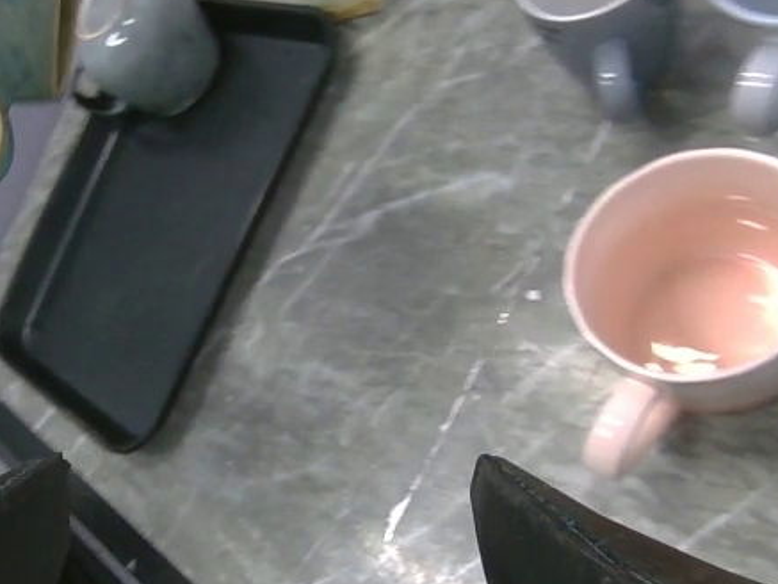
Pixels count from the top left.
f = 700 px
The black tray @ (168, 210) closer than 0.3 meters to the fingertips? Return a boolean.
False

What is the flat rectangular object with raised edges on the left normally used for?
Holding or carrying items

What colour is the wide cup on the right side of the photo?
The wide cup on the right is pink.

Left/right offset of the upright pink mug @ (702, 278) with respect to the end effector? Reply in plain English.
I'd say 0.194 meters right.

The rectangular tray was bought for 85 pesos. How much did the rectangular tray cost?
85 pesos

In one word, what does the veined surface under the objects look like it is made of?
Marble

